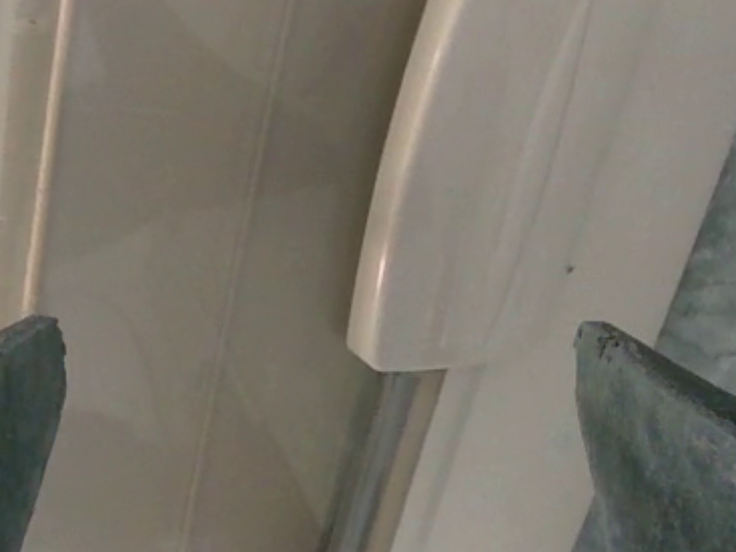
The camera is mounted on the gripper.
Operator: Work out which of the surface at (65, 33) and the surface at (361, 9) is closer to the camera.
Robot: The surface at (65, 33).
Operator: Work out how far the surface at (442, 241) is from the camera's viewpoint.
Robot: Approx. 20.3 cm.
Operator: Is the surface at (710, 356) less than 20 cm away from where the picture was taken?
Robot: No.
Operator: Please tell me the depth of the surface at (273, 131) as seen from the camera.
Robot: Approx. 18.2 cm.
